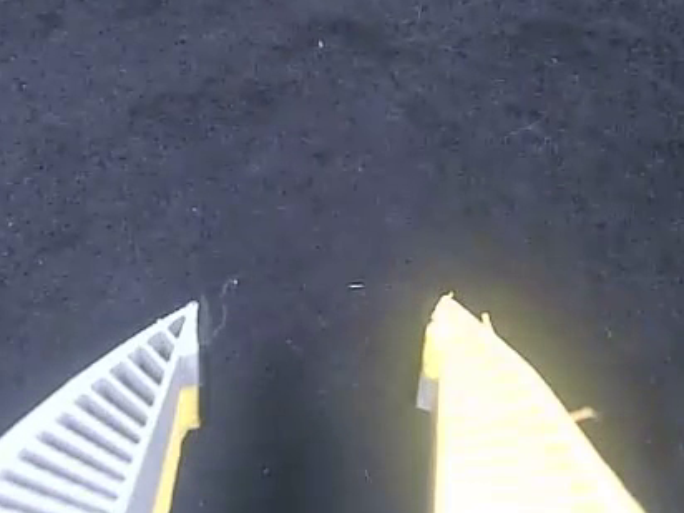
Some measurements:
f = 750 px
Please tell me whether pixel (24, 390) or pixel (641, 236) is farther from the camera. Reply in plain English. -> Pixel (641, 236) is farther.
Give me the range from the camera to pixel (298, 261). Answer in cm. Reply in plain English. -> 16 centimeters.
How far is pixel (125, 505) from where the picture was taken in cm? Reply in plain English. -> 9 centimeters or so.
What's the depth to pixel (234, 503) in cm? Reply in plain English. -> Approximately 16 centimeters.
how far is pixel (234, 503) from pixel (24, 390) in real life
Answer in cm. Reply in plain English. -> approx 5 centimeters
How far is pixel (286, 319) from where the picture was taken in cm? Reply in plain English. -> Approximately 16 centimeters.
Range to pixel (493, 198) in cm? Reply in plain English. -> Looks like 17 centimeters.
